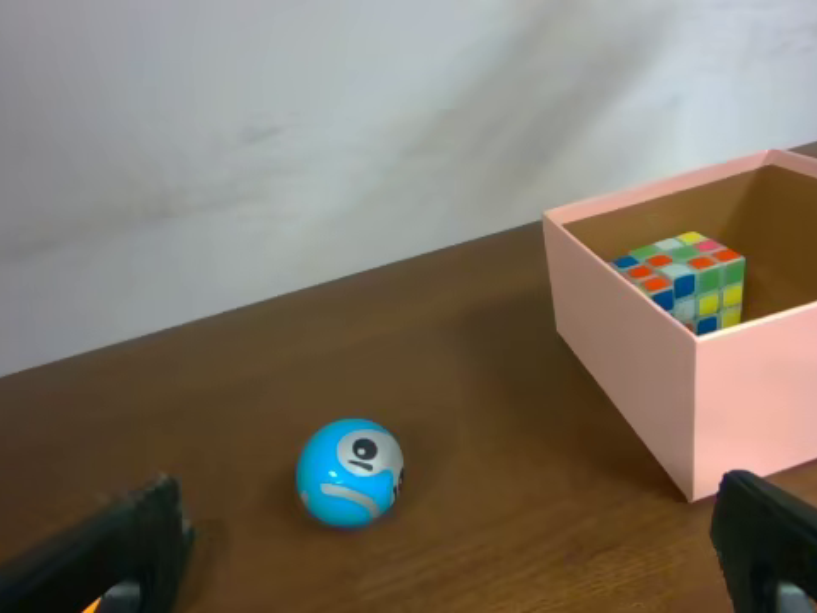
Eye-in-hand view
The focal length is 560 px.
Could a small leftward step, from the camera's view, help line the gripper up with the multicoloured checkered block at 686,271?
a. no b. yes
a
If the camera pans right, does the multicoloured checkered block at 686,271 leave the frame earlier or later than whatever is at the centre right now?
a. later b. earlier
a
